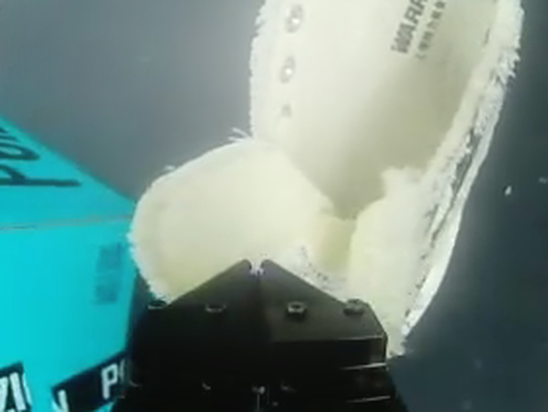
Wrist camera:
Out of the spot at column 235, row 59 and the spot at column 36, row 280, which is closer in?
the spot at column 36, row 280
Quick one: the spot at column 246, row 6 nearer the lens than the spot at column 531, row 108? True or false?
false
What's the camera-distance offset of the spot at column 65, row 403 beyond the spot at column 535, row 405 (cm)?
9 cm
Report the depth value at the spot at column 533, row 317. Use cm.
18 cm
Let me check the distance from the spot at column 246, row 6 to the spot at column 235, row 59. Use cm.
4 cm
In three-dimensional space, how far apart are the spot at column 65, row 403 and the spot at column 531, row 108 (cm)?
36 cm
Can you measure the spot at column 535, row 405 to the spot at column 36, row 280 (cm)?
29 cm
